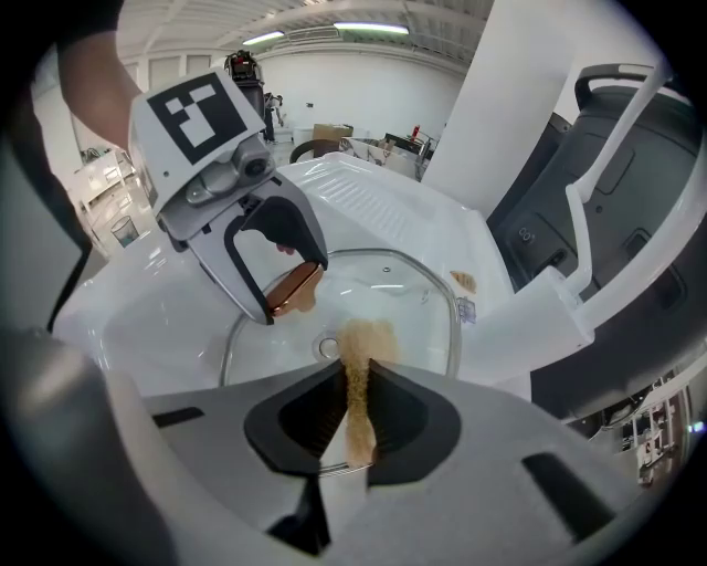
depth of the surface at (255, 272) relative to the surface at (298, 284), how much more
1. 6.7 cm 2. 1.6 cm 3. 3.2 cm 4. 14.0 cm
4
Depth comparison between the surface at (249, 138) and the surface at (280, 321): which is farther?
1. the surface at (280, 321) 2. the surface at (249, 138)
1
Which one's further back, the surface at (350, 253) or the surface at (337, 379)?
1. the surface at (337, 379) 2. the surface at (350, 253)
2
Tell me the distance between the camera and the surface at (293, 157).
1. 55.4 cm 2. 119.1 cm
2
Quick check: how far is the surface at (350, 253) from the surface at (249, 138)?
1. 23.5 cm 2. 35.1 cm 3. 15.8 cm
1
